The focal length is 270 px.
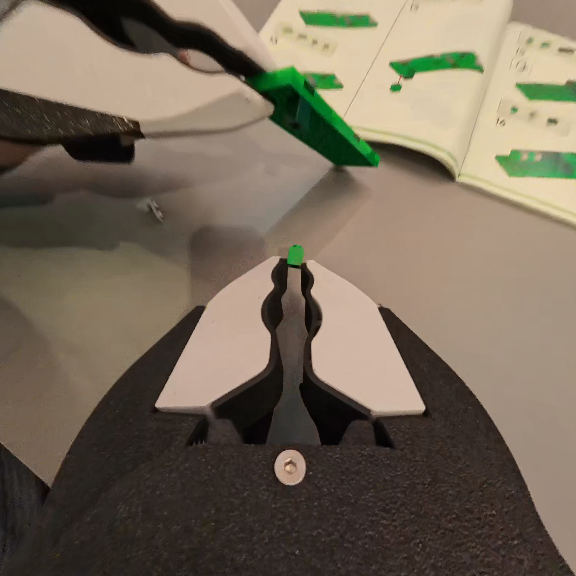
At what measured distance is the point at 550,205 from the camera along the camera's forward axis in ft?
0.599

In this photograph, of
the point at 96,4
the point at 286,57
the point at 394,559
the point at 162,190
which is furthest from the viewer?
the point at 286,57

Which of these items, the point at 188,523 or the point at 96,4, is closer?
the point at 188,523

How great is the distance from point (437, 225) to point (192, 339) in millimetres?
177

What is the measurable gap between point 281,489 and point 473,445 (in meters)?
0.041

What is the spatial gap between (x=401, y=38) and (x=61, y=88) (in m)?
0.252

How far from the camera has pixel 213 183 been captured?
189 mm

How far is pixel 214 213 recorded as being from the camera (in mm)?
184

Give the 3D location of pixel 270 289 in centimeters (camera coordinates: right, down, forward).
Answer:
(-0.6, 0.0, 10.3)

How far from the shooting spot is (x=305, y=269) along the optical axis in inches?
4.57

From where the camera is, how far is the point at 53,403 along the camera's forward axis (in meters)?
0.154

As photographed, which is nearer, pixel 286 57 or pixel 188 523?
pixel 188 523

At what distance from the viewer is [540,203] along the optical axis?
0.600 feet

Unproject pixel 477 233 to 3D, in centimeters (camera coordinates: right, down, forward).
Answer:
(13.0, -3.7, 18.0)

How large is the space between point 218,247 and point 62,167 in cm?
12.9

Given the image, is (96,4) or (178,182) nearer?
(96,4)

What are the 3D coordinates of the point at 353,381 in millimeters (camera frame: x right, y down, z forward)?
(17, 24, 70)

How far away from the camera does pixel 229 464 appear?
0.166 ft

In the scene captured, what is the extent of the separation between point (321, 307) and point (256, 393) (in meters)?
0.038

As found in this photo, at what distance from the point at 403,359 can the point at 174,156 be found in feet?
0.661

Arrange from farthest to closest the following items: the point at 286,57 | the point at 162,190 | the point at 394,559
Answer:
the point at 286,57
the point at 162,190
the point at 394,559

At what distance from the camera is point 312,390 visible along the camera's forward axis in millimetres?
71

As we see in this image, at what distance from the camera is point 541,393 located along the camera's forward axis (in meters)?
0.156
